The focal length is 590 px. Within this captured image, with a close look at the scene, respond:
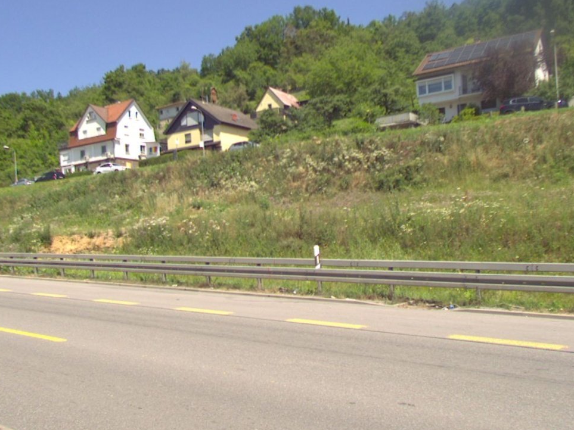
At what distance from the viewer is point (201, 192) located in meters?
42.5

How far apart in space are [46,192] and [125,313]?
55783 mm

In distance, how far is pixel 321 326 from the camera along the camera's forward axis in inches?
396

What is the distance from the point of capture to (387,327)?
9.87 metres

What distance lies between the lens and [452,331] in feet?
31.1

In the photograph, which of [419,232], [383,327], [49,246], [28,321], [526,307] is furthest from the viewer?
[49,246]

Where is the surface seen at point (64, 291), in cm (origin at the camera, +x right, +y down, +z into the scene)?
(-675, 225, 1751)

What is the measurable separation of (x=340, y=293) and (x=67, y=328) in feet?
22.5

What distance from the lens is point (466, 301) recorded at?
42.4 feet

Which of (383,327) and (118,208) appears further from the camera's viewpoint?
(118,208)

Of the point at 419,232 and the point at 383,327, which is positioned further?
the point at 419,232

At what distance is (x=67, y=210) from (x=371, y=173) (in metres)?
25.5

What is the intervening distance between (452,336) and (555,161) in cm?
2730

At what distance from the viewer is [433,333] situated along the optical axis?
9.14 meters

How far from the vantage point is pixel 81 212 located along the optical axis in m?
46.3

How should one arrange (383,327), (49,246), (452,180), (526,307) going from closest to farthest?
(383,327) → (526,307) → (49,246) → (452,180)

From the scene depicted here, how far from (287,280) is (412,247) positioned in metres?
4.89

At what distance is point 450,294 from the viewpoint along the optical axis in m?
14.9

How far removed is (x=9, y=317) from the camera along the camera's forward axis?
37.5ft

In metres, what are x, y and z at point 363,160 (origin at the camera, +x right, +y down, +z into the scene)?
(4.95, -3.45, 39.30)

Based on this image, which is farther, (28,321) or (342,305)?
(342,305)

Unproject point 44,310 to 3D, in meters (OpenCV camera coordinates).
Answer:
(-5.37, 2.06, 12.76)

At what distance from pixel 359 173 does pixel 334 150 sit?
3.59 metres
